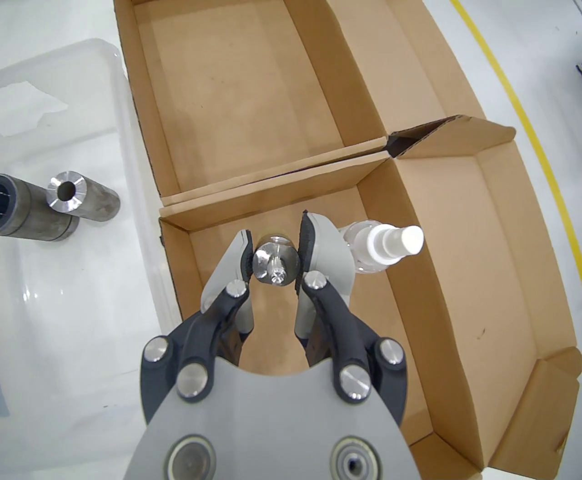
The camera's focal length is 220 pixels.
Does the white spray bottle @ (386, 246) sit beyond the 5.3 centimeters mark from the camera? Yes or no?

Yes.

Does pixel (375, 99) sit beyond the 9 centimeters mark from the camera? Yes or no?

Yes.

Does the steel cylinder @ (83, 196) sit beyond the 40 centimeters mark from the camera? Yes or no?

No.

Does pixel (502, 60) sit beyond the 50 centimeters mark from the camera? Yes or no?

Yes.

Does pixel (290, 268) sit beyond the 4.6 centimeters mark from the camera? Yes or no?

Yes.

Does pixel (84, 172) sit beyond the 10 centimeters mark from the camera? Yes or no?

Yes.

